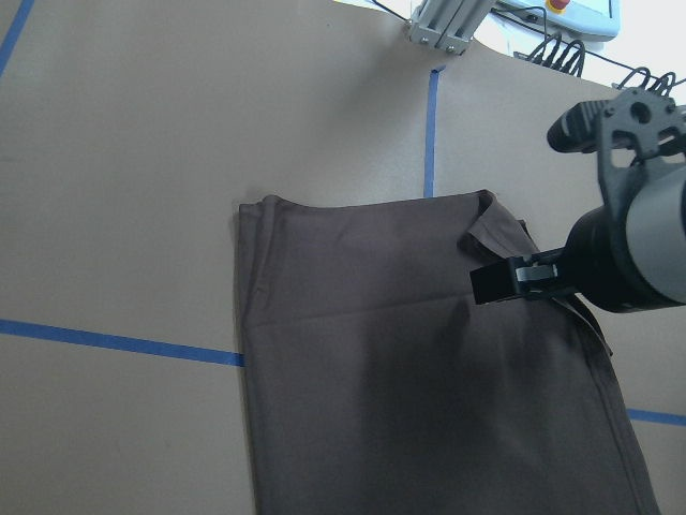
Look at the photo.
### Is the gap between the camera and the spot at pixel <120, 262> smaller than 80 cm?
yes

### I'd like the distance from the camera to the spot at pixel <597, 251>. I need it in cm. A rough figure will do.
Close to 28 cm.

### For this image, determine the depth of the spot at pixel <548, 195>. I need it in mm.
Roughly 545 mm.

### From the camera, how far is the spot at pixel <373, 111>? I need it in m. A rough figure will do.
Depth: 0.52 m.

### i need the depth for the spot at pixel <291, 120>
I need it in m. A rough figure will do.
0.49 m.

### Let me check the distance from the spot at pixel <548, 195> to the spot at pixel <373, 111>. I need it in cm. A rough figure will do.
The distance is about 21 cm.

